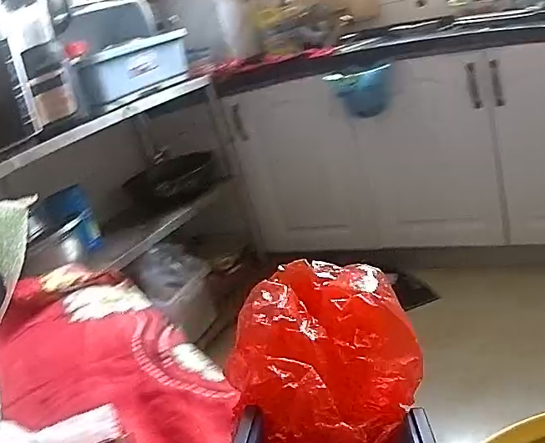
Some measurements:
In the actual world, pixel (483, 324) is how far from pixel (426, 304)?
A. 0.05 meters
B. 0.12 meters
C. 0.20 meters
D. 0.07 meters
C.
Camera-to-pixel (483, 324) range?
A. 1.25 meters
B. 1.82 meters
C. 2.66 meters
A.
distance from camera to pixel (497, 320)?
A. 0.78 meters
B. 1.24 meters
B.
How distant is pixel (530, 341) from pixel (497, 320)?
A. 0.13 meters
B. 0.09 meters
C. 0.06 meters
A.
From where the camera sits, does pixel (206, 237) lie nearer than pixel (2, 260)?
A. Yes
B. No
B.
